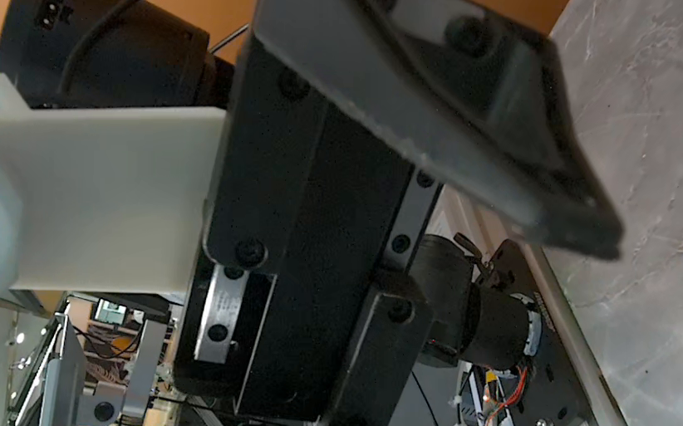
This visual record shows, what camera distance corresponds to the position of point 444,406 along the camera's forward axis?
562 mm

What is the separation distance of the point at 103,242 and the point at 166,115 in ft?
0.109

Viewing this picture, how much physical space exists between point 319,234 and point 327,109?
0.031 metres

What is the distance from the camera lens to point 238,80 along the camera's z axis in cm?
12.9

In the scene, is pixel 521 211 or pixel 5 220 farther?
pixel 5 220

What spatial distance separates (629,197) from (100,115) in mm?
395

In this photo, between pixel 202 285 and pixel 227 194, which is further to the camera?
pixel 202 285

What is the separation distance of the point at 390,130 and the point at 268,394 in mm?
102

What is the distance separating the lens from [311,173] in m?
0.139

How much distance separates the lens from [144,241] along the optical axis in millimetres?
147

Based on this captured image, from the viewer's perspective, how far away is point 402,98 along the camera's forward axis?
8.7 cm

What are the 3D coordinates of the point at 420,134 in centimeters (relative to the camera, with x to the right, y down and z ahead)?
(1.2, -1.0, 8.2)

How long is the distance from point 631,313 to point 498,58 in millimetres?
322

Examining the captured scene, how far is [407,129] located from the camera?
0.275 feet

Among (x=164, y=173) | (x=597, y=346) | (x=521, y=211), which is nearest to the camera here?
(x=521, y=211)

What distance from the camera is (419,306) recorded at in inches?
6.13

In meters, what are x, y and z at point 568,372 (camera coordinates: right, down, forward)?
(0.174, 0.114, 0.406)

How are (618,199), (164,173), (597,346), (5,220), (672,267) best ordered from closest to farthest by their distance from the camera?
1. (5,220)
2. (164,173)
3. (672,267)
4. (597,346)
5. (618,199)

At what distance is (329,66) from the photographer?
9.9cm

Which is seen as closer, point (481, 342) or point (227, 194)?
point (227, 194)

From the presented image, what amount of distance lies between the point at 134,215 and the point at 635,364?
343 mm

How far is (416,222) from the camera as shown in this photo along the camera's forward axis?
6.27 inches

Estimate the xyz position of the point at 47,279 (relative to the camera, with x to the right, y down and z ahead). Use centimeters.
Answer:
(-7.1, 1.6, 13.9)
